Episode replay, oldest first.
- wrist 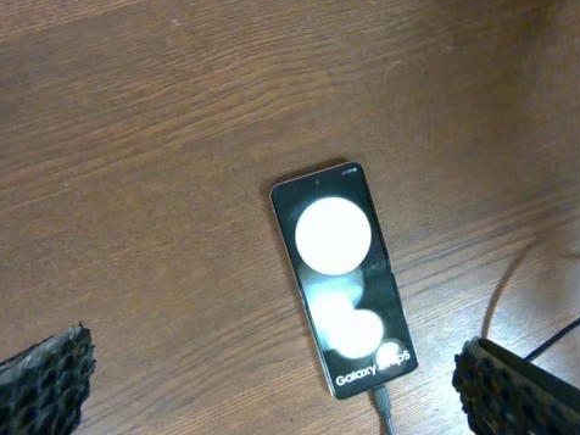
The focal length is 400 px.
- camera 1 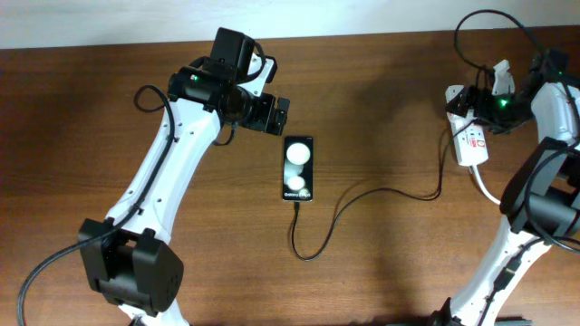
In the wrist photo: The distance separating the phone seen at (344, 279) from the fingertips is 20 cm.
